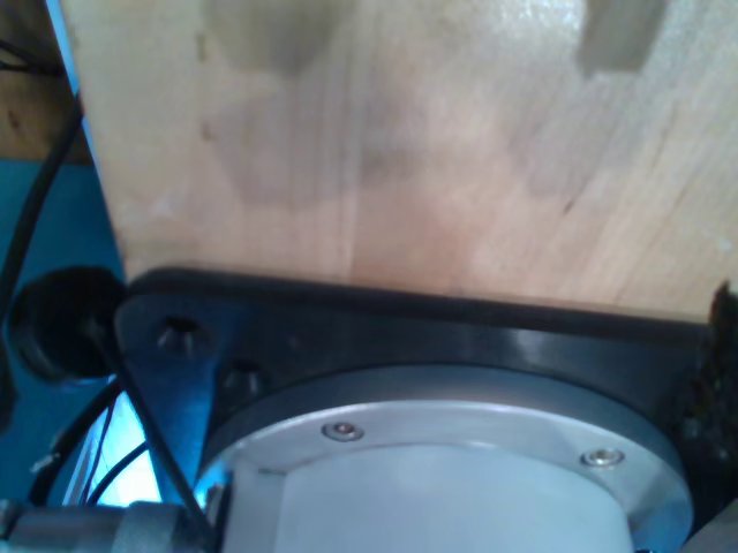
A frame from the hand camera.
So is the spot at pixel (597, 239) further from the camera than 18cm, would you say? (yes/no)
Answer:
No.
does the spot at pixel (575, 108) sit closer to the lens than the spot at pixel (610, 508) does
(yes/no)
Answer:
Yes.
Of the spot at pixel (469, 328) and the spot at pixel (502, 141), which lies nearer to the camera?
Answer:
Of the spot at pixel (502, 141) and the spot at pixel (469, 328), the one nearer the lens is the spot at pixel (502, 141).
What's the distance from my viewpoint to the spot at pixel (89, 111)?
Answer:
Relative to the camera, the spot at pixel (89, 111) sits at a depth of 10.7cm.
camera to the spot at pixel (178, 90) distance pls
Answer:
Seen from the camera, the spot at pixel (178, 90) lies at a depth of 10.2cm.
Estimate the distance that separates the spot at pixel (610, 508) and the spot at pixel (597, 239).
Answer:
The segment joining the spot at pixel (610, 508) and the spot at pixel (597, 239) has a length of 6.7cm.
